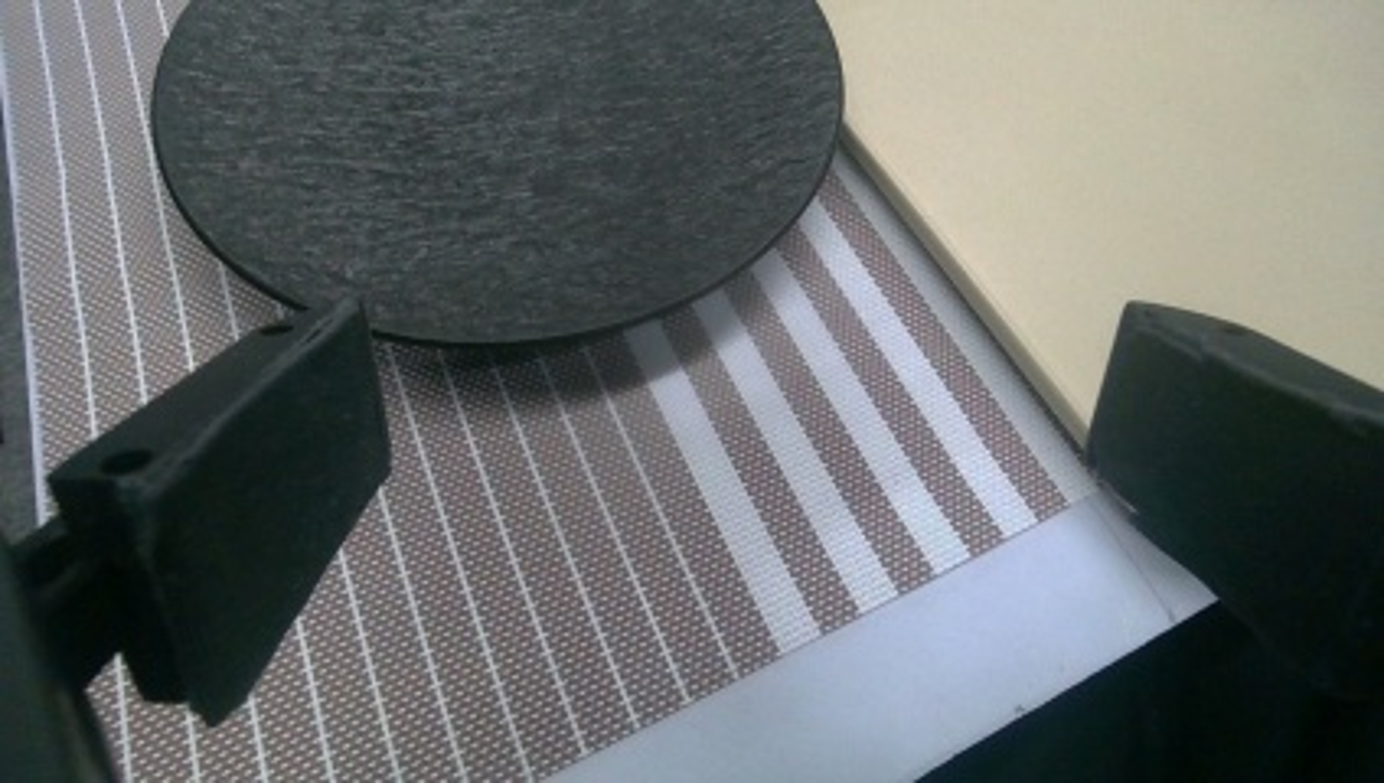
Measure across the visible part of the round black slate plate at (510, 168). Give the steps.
True span ≈ 18.5 cm
Opposite edges: (164, 171), (824, 171)
Apparent span = 824 - 164 = 660 px
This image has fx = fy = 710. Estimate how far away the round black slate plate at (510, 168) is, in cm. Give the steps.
Depth = focal length * true span / apparent span = 710 * 18.5 / 660 = 19.9 cm
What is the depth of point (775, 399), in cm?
20.1
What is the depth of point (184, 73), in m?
0.21
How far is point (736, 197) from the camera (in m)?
0.21
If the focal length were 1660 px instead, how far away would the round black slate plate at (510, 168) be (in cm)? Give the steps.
Depth = focal length * true span / apparent span = 1660 * 18.5 / 660 = 46.5 cm
